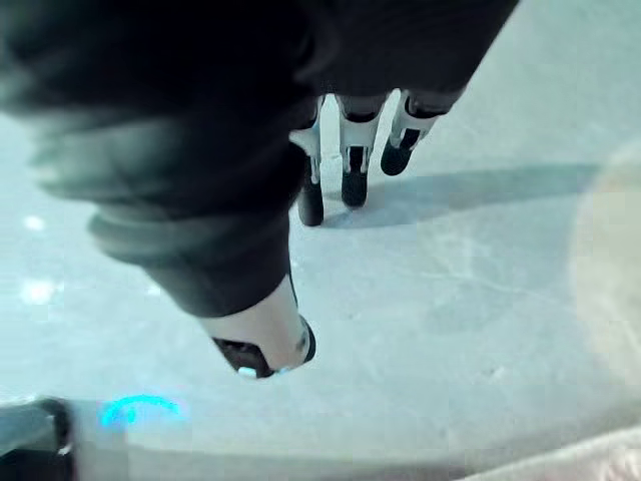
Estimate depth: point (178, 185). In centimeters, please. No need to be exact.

5

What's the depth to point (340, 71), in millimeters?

67

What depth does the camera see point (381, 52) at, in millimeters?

65

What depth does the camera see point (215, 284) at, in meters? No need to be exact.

0.07

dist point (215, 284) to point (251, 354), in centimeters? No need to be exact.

3

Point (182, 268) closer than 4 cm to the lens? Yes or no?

No.

